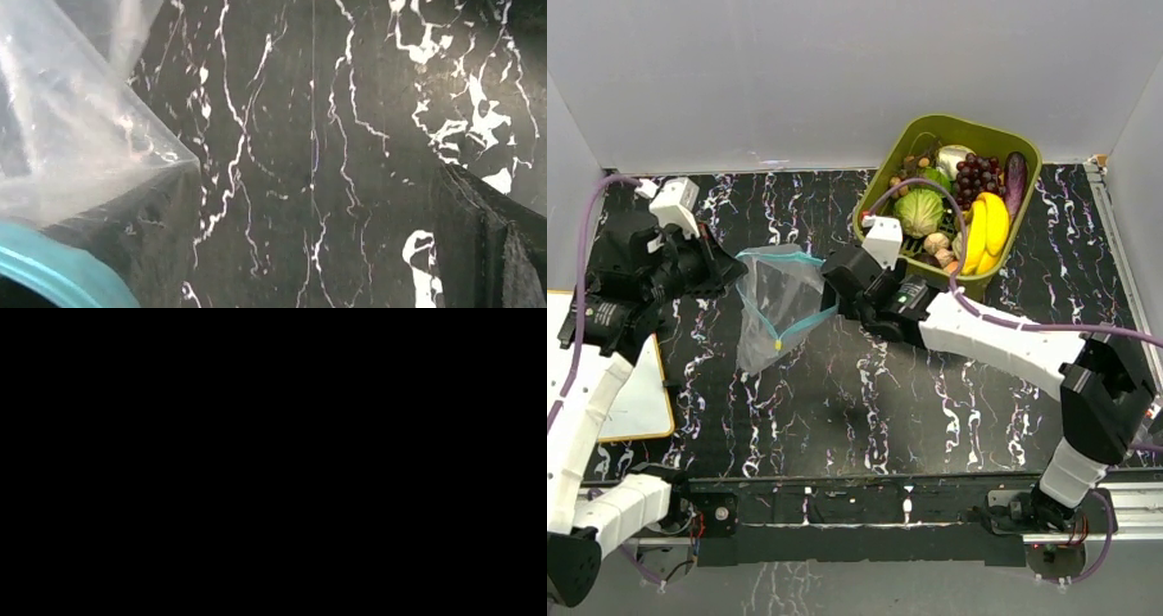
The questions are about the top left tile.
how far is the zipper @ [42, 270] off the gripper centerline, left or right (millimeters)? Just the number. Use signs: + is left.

35

